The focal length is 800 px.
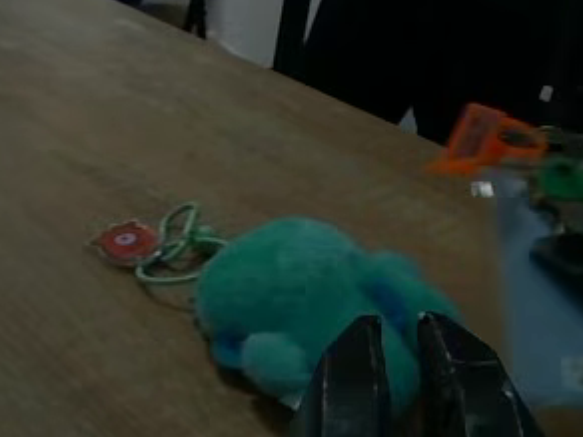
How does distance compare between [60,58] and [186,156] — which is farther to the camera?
[60,58]

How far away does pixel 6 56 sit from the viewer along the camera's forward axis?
0.594m

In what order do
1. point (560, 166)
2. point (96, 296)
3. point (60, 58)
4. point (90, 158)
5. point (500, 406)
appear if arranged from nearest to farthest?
point (500, 406), point (560, 166), point (96, 296), point (90, 158), point (60, 58)

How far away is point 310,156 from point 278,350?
25.5 centimetres

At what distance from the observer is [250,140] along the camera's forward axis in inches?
20.70

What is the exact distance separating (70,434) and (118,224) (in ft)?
0.480

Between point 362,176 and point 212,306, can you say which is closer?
point 212,306

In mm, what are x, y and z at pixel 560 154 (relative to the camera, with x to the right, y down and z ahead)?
(94, -23, 275)

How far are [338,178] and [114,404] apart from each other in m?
0.251

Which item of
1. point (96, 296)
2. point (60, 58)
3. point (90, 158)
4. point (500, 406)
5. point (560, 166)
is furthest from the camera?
point (60, 58)

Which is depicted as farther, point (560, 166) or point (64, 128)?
point (64, 128)

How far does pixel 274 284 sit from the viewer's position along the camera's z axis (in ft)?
0.961

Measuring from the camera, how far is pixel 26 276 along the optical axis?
0.339 meters

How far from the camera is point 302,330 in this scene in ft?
0.926

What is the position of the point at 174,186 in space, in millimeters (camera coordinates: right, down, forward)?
(-62, -18, 441)

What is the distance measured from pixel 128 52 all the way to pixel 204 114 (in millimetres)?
137

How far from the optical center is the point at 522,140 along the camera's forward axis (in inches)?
10.75

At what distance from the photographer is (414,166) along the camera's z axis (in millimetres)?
537

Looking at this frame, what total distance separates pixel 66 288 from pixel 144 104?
242 mm

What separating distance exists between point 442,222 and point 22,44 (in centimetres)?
36.0

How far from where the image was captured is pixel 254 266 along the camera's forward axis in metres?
0.301

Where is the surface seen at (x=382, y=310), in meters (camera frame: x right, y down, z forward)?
(0.034, 0.033, 0.288)

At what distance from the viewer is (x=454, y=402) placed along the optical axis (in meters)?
0.084
